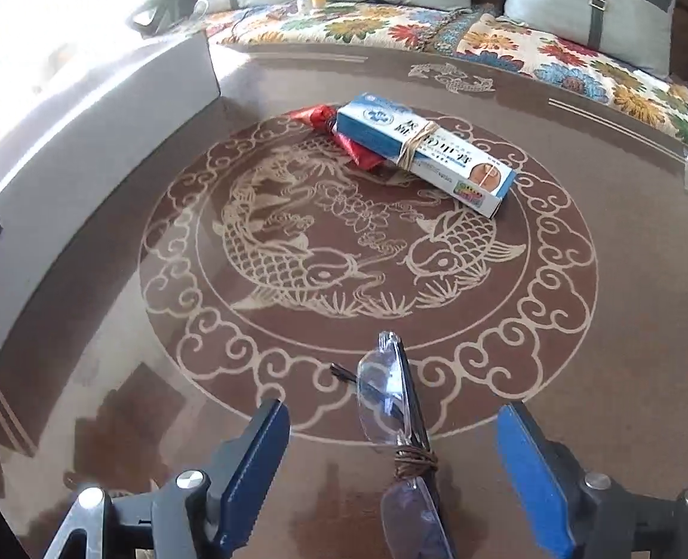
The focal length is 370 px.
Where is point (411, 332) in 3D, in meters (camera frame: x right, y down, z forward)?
(0.039, 0.030, 0.206)

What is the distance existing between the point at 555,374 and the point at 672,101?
982 millimetres

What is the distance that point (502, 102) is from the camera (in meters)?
0.366

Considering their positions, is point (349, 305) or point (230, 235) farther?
point (230, 235)

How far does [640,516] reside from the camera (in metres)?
0.049

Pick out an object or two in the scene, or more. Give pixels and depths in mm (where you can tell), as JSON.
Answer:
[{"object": "storage box wall", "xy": [101, 127], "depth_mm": 288}, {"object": "red packet", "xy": [363, 156], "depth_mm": 279}, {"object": "carton", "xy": [425, 150], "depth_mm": 251}, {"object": "folded glasses", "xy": [404, 460]}, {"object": "desk", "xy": [682, 348], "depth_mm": 173}]

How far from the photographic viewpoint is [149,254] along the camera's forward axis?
0.267 meters

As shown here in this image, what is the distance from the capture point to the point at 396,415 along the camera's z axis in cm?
16.8

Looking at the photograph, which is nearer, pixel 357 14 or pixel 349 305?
pixel 349 305

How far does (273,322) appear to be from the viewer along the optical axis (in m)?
0.219

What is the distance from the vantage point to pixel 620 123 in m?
0.348

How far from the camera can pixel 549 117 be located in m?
0.345

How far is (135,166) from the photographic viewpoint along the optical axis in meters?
0.350

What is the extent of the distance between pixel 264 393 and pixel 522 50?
90.2 cm

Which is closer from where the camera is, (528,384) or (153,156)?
(528,384)

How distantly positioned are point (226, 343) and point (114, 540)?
0.160m

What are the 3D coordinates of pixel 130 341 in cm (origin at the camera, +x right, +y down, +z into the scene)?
(-14.9, 3.9, 22.2)

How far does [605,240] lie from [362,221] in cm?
19.2
